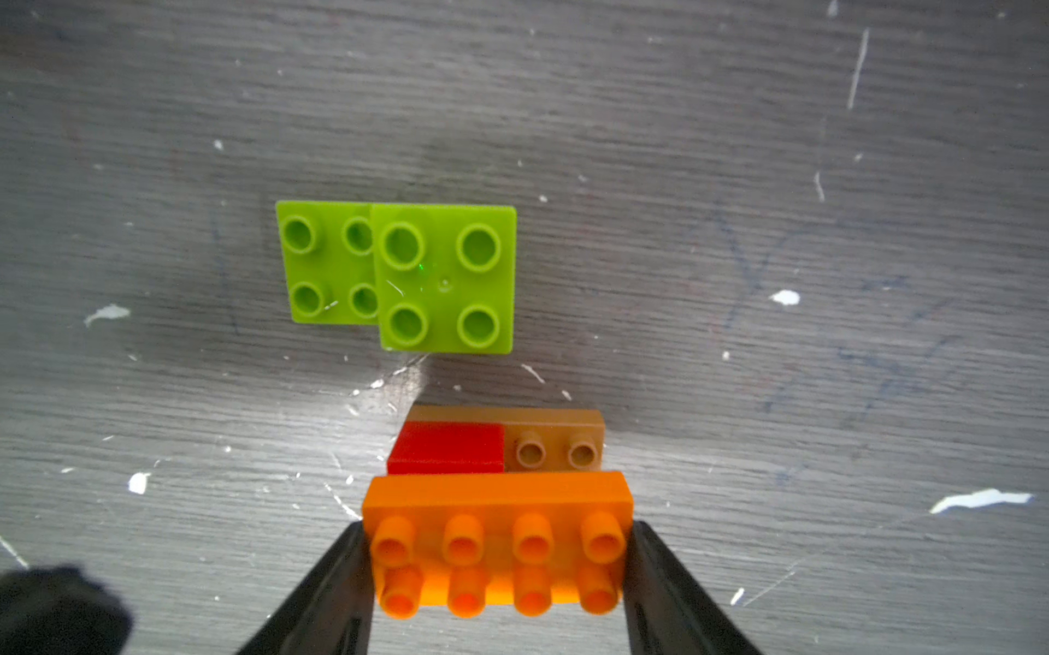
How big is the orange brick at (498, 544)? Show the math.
Physical size ~ 5.6 cm
Opposite edges: (371, 547), (625, 542)
Size in the image = sqrt((625 - 371)**2 + (547 - 542)**2) = 254 px
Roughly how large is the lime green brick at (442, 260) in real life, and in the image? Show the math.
Physical size ~ 2.9 cm
Opposite edges: (440, 351), (444, 206)
Size in the image = sqrt((444 - 440)**2 + (351 - 206)**2) = 145 px
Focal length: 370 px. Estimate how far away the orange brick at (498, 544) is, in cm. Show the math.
Distance = focal length * physical size / size in the image = 370 * 5.6 / 254 = 8.2 cm
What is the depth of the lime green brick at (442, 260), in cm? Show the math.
Distance = focal length * physical size / size in the image = 370 * 2.9 / 145 = 7.4 cm
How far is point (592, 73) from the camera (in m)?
0.092
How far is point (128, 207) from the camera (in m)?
0.105
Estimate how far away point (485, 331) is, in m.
0.080
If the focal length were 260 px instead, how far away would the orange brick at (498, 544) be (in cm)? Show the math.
Distance = focal length * physical size / size in the image = 260 * 5.6 / 254 = 5.7 cm
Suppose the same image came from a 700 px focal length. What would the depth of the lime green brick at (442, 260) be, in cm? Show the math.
Distance = focal length * physical size / size in the image = 700 * 2.9 / 145 = 14.0 cm
